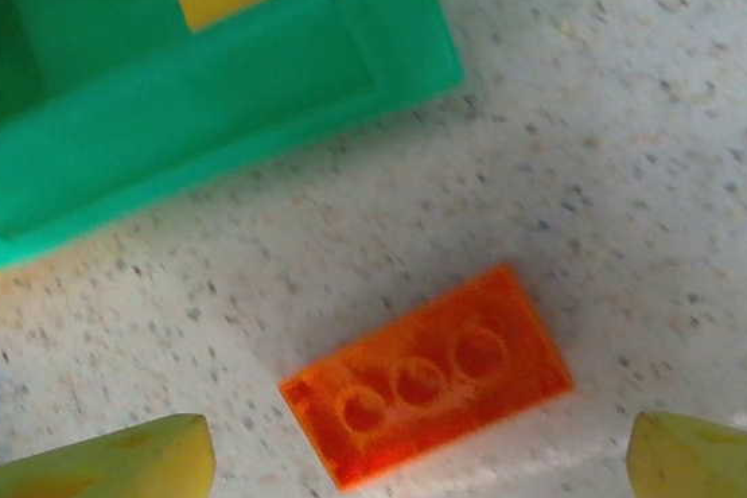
[INFO] Euclidean distance to the small flat orange lego plate near (427,376) from fingertips: 3 centimetres
[INFO] the open green plastic bin near (222,107) distance (gripper tips): 7 centimetres
